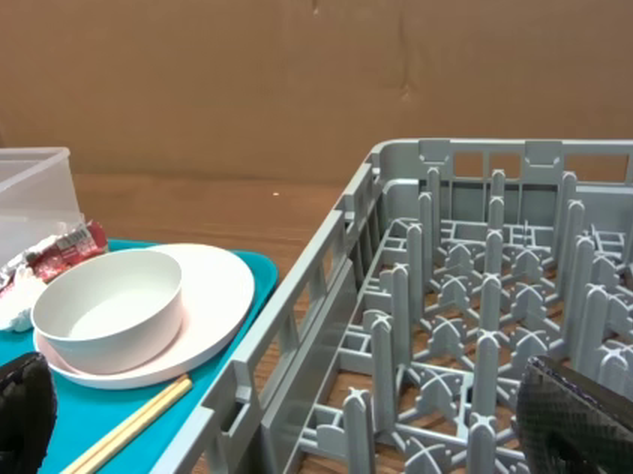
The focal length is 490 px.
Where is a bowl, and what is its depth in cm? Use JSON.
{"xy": [105, 311], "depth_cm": 43.2}
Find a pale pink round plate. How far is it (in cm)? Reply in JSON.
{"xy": [216, 273], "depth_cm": 45.6}
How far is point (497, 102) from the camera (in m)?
0.542
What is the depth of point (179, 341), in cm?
38.1
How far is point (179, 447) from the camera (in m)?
0.187
